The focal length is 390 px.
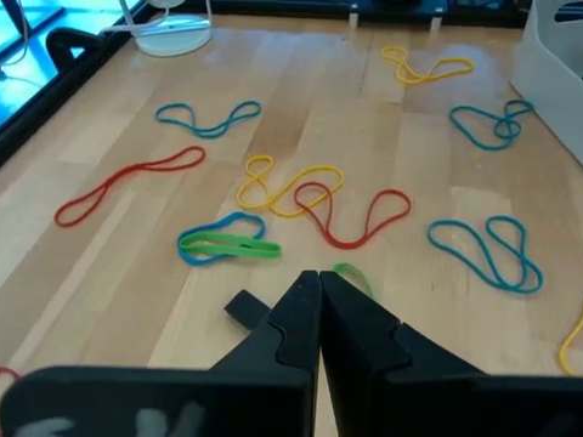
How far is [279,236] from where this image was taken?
0.313m

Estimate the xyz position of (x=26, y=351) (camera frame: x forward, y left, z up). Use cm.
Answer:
(25.4, 18.0, -9.0)

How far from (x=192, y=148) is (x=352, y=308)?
0.337m

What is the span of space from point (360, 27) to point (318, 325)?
1.811 ft

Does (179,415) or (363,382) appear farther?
(363,382)

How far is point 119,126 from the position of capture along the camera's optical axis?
417mm

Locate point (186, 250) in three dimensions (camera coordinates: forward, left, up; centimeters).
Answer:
(30.3, 8.2, -2.5)

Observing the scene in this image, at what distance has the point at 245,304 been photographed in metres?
0.265

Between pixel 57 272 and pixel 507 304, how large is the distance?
0.328 m

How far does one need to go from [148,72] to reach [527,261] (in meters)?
0.459

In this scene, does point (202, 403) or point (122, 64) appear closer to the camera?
point (202, 403)

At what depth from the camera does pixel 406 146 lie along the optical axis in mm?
380

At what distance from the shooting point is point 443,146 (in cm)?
37.8

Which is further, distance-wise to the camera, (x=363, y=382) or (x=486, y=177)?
(x=486, y=177)

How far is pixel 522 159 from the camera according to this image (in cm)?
36.3

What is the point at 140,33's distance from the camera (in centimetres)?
52.2

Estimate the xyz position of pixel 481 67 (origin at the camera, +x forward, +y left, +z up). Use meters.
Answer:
(0.465, -0.218, 0.174)

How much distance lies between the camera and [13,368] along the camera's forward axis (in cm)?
24.6

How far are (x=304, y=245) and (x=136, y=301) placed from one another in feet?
0.429

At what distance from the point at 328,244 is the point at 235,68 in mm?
290

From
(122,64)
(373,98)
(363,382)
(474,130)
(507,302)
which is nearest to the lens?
(363,382)

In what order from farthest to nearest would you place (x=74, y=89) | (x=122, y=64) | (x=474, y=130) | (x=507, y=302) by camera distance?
(x=122, y=64) > (x=74, y=89) > (x=474, y=130) > (x=507, y=302)

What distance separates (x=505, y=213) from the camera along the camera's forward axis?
0.322 metres
